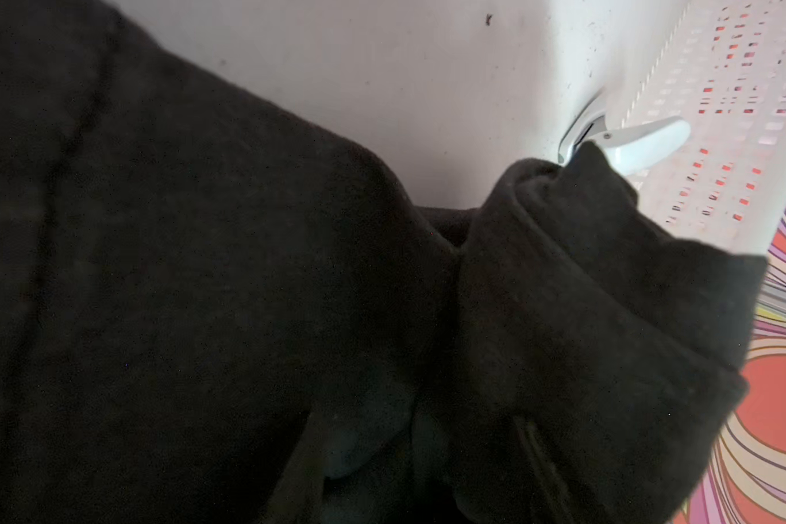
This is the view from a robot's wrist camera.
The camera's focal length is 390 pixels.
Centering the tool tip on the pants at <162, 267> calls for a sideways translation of 0.047 m left.
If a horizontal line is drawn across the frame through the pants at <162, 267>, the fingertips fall below it.
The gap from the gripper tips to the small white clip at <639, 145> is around 0.193 m.
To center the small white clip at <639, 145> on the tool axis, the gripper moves 0.124 m right and 0.025 m up.
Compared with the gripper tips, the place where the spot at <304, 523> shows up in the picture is lower.
